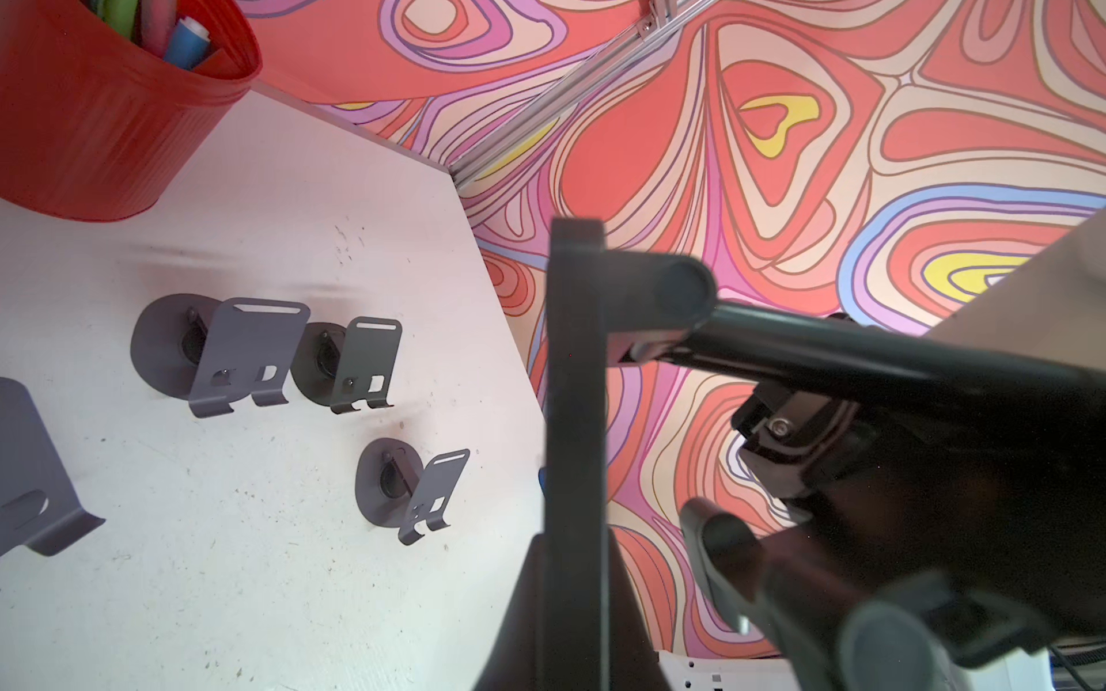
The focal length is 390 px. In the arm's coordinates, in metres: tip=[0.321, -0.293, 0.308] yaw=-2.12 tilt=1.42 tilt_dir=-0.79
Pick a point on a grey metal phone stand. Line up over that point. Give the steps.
Grey metal phone stand: at (397, 473)
Going straight down, the gripper lands at: (75, 676)
Error right in the picture ≈ 0.140 m
Error up in the picture ≈ 0.169 m
Picture right, in the arm's axes = (cos(yaw), sin(yaw)) = (cos(-2.12), sin(-2.12)) = (-0.522, -0.853)
Picture up, in the arm's axes = (-sin(yaw), cos(yaw)) = (0.853, -0.522)
Move = error right × picture right + error up × picture up = 0.140 × (-0.522, -0.853) + 0.169 × (0.853, -0.522) = (0.071, -0.208) m
Goal = tip + move = (0.321, -0.293) + (0.071, -0.208) = (0.392, -0.501) m
Length of the move = √(0.071² + (-0.208)²) = 0.220 m
Lined up before moving (within 0.02 m)? 0.220 ≥ 0.02, so no
